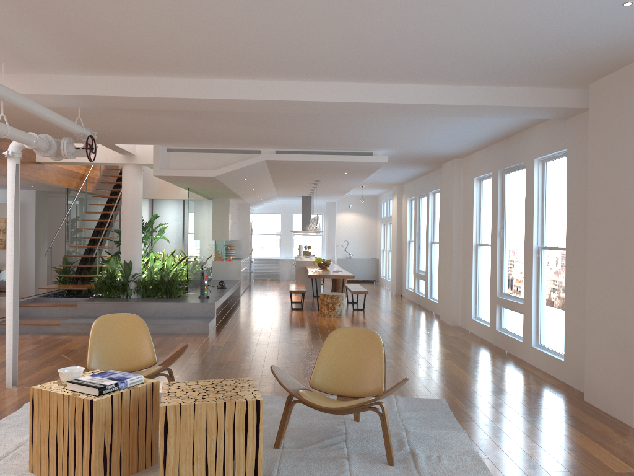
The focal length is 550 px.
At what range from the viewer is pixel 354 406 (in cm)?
340

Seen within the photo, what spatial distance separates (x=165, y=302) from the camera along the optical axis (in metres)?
8.44

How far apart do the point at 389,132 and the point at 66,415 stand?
4.91 m

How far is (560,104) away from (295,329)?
496 cm

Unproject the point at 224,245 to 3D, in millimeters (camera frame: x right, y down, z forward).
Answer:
(-2361, 197, 14004)

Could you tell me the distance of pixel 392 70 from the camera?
453 centimetres

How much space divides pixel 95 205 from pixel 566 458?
1085 cm

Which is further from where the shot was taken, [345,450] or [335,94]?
[335,94]

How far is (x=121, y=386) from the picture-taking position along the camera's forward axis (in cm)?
318

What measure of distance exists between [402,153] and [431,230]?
295cm

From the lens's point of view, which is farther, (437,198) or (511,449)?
(437,198)

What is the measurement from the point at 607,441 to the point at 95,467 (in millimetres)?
3387

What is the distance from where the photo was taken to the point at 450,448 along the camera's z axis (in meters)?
3.71

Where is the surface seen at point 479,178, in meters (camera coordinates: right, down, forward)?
(2.43, -0.89, 8.20)

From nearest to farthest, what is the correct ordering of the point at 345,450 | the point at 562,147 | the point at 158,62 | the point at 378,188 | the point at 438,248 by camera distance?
the point at 345,450 < the point at 158,62 < the point at 562,147 < the point at 438,248 < the point at 378,188

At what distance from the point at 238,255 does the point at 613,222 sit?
11.8 m

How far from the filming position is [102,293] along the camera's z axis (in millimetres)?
9049

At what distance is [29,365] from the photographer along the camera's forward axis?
5891mm

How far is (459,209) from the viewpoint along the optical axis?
8898 mm

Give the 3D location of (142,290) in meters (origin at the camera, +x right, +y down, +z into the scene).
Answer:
(-2.86, 0.86, 9.00)

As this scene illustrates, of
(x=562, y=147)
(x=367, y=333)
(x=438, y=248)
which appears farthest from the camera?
(x=438, y=248)

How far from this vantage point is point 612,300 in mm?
4466

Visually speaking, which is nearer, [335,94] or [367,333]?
[367,333]
